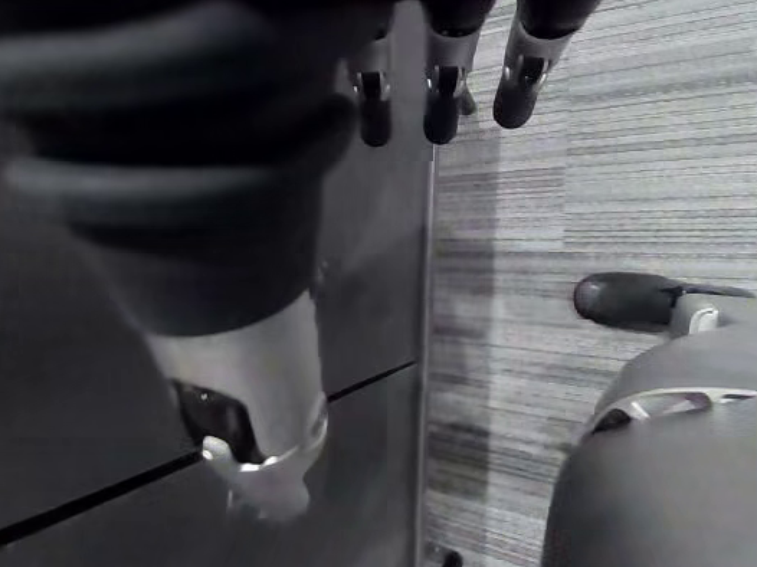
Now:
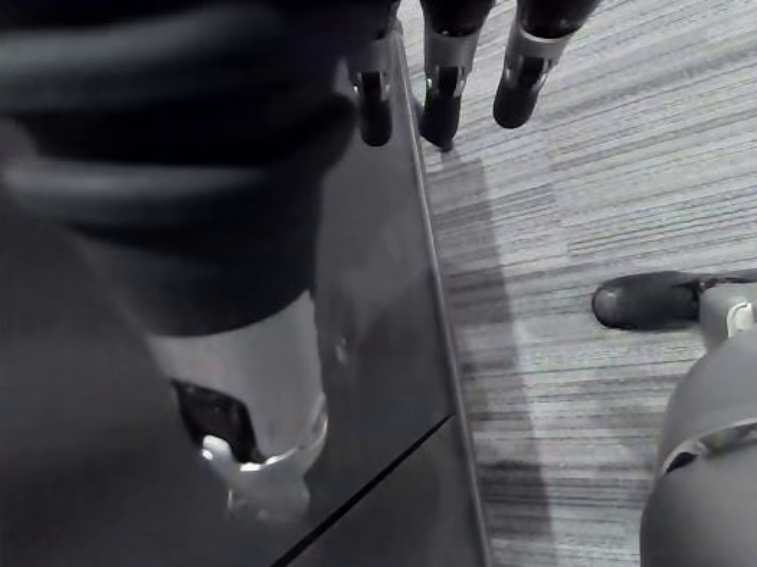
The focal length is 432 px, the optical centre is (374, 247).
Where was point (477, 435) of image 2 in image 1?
[435, 394]
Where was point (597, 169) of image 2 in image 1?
[611, 161]
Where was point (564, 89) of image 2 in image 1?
[599, 73]
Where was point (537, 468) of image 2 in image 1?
[486, 434]
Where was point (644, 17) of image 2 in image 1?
[696, 15]
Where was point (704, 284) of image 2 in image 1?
[685, 291]
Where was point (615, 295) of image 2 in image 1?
[598, 288]
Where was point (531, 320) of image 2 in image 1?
[512, 297]
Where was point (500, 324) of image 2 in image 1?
[480, 295]
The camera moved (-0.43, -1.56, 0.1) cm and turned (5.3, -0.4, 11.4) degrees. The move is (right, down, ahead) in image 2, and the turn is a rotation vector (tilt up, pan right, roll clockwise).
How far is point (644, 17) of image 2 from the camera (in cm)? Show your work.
Same point in image 1: (696, 15)
Lens distortion: small
Corrected for the turn = (696, 15) rotated by (-5.3, 0.4, -11.4) degrees = (638, 8)
Disparity in y = 8 - 17 = -9 px, too small to triangulate
Depth ~ 56.8 cm
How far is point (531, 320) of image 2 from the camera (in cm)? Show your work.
Same point in image 1: (512, 297)
Lens distortion: small
Corrected for the turn = (512, 297) rotated by (-5.3, 0.4, -11.4) degrees = (528, 309)
Disparity in y = 309 - 320 = -11 px
Pixels from centre = 309 - 247 = 62 px
Depth = (focal length * move down - pixels from centre * move ahead) / disparity = (432 * (-1.56) - 62 * 0.1) / (-11) = (-673.92 - 6.2) / (-11) = -680.12 / (-11) = 61.8 cm
